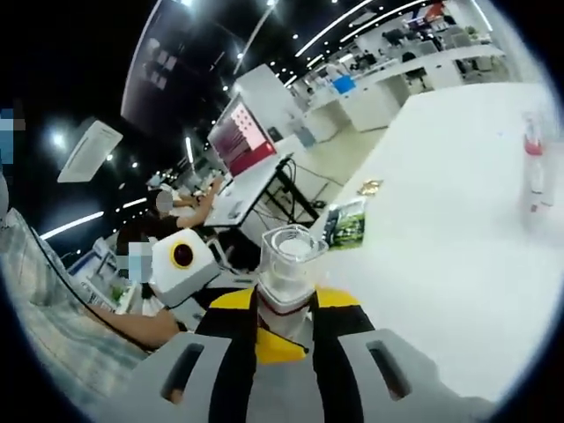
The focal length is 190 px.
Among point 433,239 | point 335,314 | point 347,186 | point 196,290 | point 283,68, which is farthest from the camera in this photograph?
point 283,68

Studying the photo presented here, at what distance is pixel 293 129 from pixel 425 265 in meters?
4.46

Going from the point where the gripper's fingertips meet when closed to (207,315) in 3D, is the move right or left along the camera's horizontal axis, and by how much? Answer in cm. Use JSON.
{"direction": "left", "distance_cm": 4.8}

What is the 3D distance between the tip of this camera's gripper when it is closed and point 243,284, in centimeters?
7.1

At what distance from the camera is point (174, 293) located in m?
0.14

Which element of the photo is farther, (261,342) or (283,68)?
(283,68)

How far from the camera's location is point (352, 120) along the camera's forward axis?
2.67 meters

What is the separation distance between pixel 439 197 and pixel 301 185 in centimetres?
186.4

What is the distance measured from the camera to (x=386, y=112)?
2104 mm

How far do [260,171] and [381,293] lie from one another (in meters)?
0.46

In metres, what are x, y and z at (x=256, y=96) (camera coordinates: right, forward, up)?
(-0.698, 4.052, 2.802)

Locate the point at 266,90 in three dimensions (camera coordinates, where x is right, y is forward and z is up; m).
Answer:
(-0.439, 4.060, 2.998)

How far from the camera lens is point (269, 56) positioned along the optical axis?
3.87 m

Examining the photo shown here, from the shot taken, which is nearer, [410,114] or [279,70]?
[410,114]

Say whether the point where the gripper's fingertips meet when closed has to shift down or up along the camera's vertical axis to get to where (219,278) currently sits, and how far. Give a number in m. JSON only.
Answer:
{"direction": "down", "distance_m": 0.021}

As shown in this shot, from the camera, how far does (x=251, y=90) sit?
399.2cm

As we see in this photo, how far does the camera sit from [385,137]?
611 mm

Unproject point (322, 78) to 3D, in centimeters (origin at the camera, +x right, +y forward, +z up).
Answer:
(109.1, 432.5, 369.3)

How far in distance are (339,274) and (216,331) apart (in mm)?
315

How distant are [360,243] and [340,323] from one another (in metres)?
0.32

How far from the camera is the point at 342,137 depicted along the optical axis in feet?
10.50

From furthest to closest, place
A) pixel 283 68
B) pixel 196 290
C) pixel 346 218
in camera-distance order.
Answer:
pixel 283 68 > pixel 346 218 > pixel 196 290

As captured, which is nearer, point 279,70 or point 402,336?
point 402,336

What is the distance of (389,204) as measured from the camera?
1.236ft

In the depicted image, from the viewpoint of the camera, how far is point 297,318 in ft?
0.33

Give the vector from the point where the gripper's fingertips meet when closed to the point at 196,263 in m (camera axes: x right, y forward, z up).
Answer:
(-0.098, 0.038, 0.001)

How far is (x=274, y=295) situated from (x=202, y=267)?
0.11m
